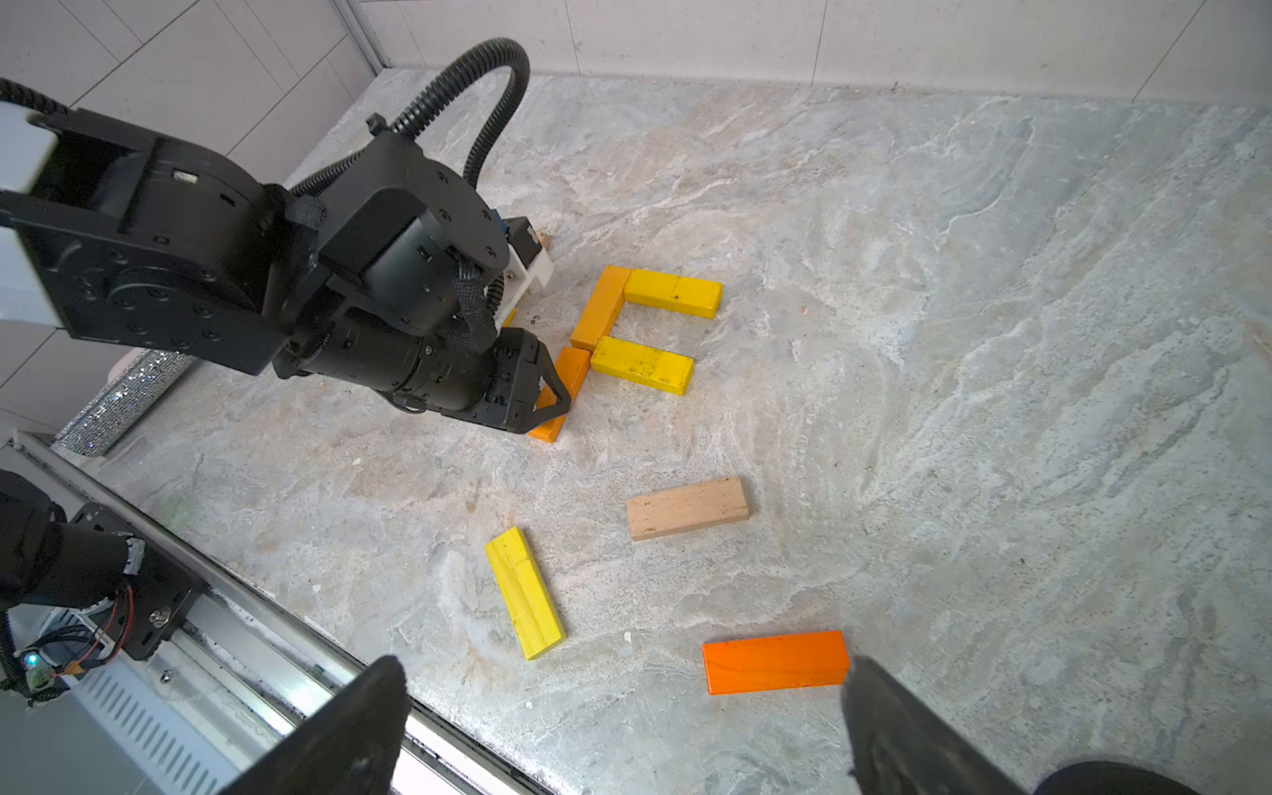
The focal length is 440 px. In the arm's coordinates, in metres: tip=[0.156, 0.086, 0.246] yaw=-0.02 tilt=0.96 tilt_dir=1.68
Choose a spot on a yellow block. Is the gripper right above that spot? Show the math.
Yellow block: pixel (532, 611)
Spot straight below the gripper: (683, 676)
Offset right in the picture ~ -0.108 m
Offset up in the picture ~ 0.040 m
Picture right, in the arm's axes = (cos(yaw), sin(yaw)) = (cos(-0.02), sin(-0.02)) = (1.000, -0.020)
Picture up, in the arm's axes = (-sin(yaw), cos(yaw)) = (0.020, 1.000)
Move = offset right * picture right + offset up * picture up = -0.108 * (1.000, -0.020) + 0.040 * (0.020, 1.000) = (-0.107, 0.042) m
Goal = tip + move = (0.156, 0.086) + (-0.107, 0.042) = (0.049, 0.128) m
Distance to move = sqrt((-0.107)**2 + 0.042**2) = 0.115 m
Lined up (within 0.02 m)? 0.115 >= 0.02, so no
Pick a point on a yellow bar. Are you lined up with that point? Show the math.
Yellow bar: pixel (664, 291)
Spot straight below the gripper: (683, 676)
Offset right in the picture ~ 0.003 m
Offset up in the picture ~ 0.304 m
Picture right, in the arm's axes = (cos(yaw), sin(yaw)) = (cos(-0.02), sin(-0.02)) = (1.000, -0.020)
Picture up, in the arm's axes = (-sin(yaw), cos(yaw)) = (0.020, 1.000)
Move = offset right * picture right + offset up * picture up = 0.003 * (1.000, -0.020) + 0.304 * (0.020, 1.000) = (0.009, 0.304) m
Goal = tip + move = (0.156, 0.086) + (0.009, 0.304) = (0.165, 0.390) m
Distance to move = sqrt(0.009**2 + 0.304**2) = 0.304 m
Lined up (within 0.02 m)? 0.304 >= 0.02, so no
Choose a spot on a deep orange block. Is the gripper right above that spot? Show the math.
Deep orange block: pixel (788, 660)
Spot straight below the gripper: (683, 676)
Offset right in the picture ~ 0.069 m
Offset up in the picture ~ 0.008 m
Picture right, in the arm's axes = (cos(yaw), sin(yaw)) = (cos(-0.02), sin(-0.02)) = (1.000, -0.020)
Picture up, in the arm's axes = (-sin(yaw), cos(yaw)) = (0.020, 1.000)
Move = offset right * picture right + offset up * picture up = 0.069 * (1.000, -0.020) + 0.008 * (0.020, 1.000) = (0.069, 0.007) m
Goal = tip + move = (0.156, 0.086) + (0.069, 0.007) = (0.225, 0.093) m
Distance to move = sqrt(0.069**2 + 0.007**2) = 0.069 m
Lined up (within 0.02 m)? 0.069 >= 0.02, so no
